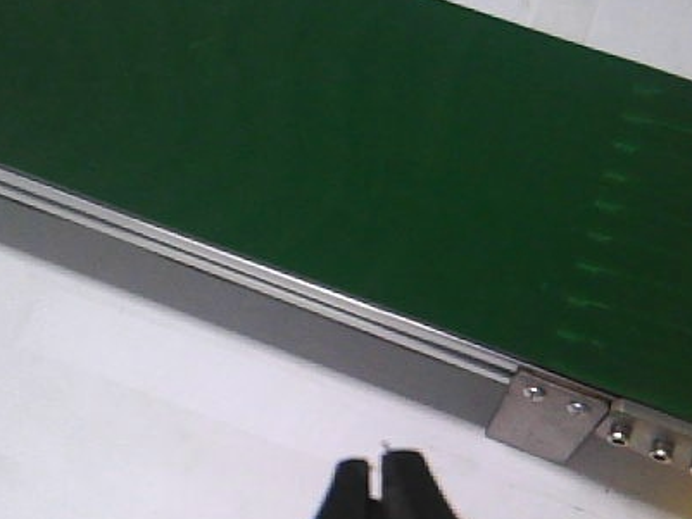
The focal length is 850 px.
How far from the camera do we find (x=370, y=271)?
305 mm

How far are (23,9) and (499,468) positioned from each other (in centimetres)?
27.1

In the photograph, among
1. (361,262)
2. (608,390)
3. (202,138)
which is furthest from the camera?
(202,138)

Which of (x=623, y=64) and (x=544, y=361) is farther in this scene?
(x=623, y=64)

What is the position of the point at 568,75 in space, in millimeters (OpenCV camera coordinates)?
(92, -76, 354)

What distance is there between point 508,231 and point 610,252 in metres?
0.038

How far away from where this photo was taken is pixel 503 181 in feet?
1.073

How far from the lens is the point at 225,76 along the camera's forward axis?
1.138 feet

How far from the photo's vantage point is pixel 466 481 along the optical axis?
338 millimetres

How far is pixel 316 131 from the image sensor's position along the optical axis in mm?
335

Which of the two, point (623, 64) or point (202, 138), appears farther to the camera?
point (623, 64)

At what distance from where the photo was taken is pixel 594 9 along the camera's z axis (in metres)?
0.467

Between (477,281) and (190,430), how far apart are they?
133 mm

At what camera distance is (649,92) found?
0.351 m

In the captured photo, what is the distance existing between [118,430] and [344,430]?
0.299ft

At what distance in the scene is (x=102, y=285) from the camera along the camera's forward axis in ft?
1.241

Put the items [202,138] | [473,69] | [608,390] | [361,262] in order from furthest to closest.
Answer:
[473,69]
[202,138]
[361,262]
[608,390]

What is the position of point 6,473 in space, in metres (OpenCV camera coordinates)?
(-0.132, 0.084, 0.335)

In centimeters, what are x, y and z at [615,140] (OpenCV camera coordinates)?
(10.7, -4.7, 33.8)

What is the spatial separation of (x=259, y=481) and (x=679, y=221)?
191 mm

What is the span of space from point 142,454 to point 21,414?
0.053 metres

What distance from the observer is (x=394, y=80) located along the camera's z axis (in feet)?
1.145
